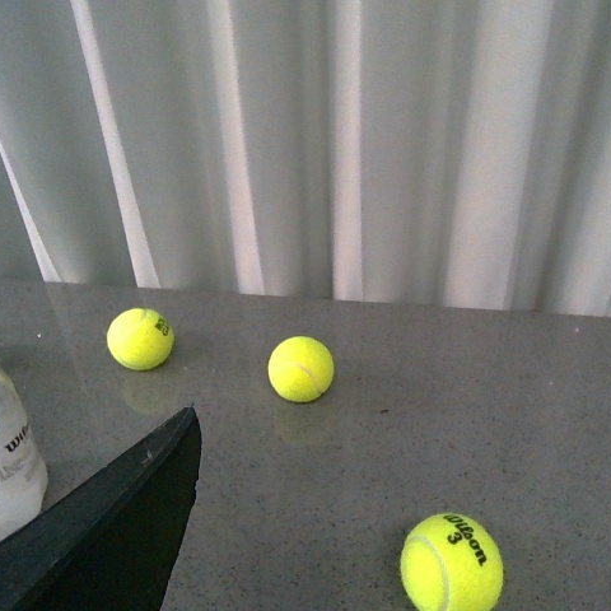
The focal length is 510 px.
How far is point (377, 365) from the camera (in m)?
0.592
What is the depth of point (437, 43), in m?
0.569
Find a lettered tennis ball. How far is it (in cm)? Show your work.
Location: (451, 556)
Endpoints: (401, 561), (502, 561)
Span in pixels = 502 − 401 = 101 px
True span ≈ 6.4 cm
Distance = focal length × true span ÷ span in pixels = 510 × 6.4 ÷ 101 = 32.3 cm
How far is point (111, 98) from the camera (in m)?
0.588
